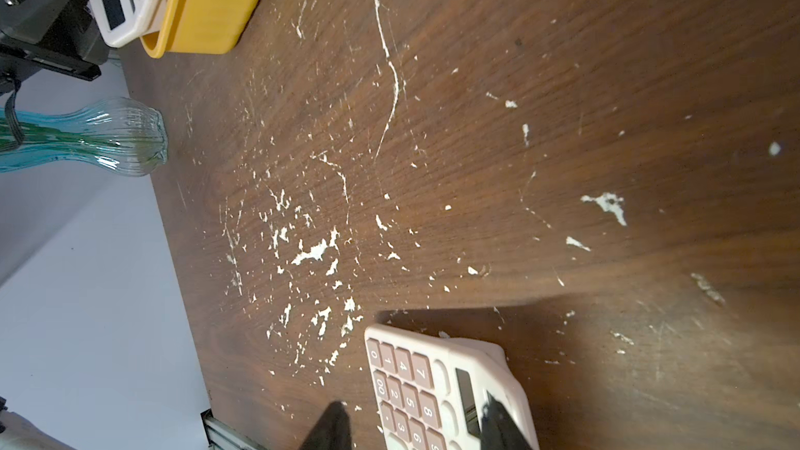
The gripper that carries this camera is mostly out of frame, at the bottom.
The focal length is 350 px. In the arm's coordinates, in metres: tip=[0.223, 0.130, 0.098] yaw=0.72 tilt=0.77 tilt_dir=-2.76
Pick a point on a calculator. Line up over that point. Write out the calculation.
Calculator: pixel (434, 378)
Spot straight below the gripper: (547, 309)
Error right in the picture ≈ -0.049 m
Error up in the picture ≈ -0.046 m
Picture right, in the arm's axes = (cos(yaw), sin(yaw)) = (cos(0.72), sin(0.72)) = (0.752, 0.659)
Picture up, in the arm's axes = (-sin(yaw), cos(yaw)) = (-0.659, 0.752)
Move = error right × picture right + error up × picture up = -0.049 × (0.752, 0.659) + (-0.046) × (-0.659, 0.752) = (-0.007, -0.067) m
New position = tip + move = (0.223, 0.130) + (-0.007, -0.067) = (0.216, 0.063) m
Distance to move = √((-0.007)² + (-0.067)²) = 0.067 m
Already lined up (within 0.02 m)? 0.067 ≥ 0.02, so no
